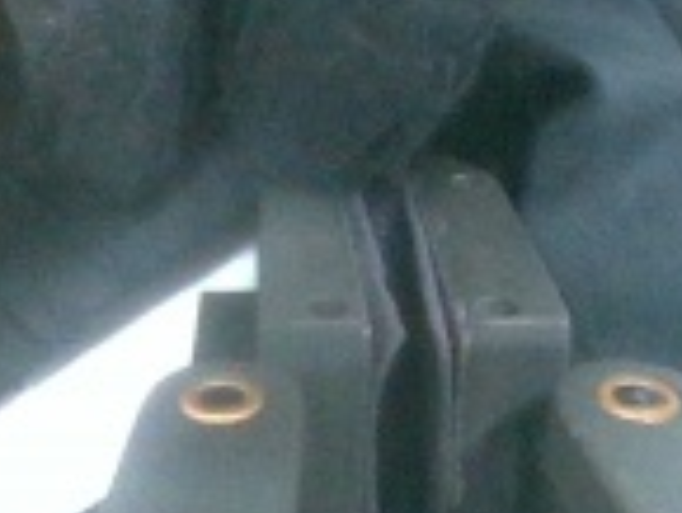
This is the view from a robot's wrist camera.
Operator: Depth estimate for the spot at pixel (566, 138), please. No need to be exact.
Robot: Maybe 11 cm.
Operator: The spot at pixel (439, 496) is how far from the camera? No need to be exact.
Robot: 8 cm from the camera.
Operator: Distance from camera to the spot at pixel (2, 190): does it exceed 20 cm? Write 1 for yes and 0 for no.
Robot: 0
Operator: How distant is the spot at pixel (209, 171) from the spot at pixel (246, 458)? No need to be exact.
Robot: roughly 5 cm
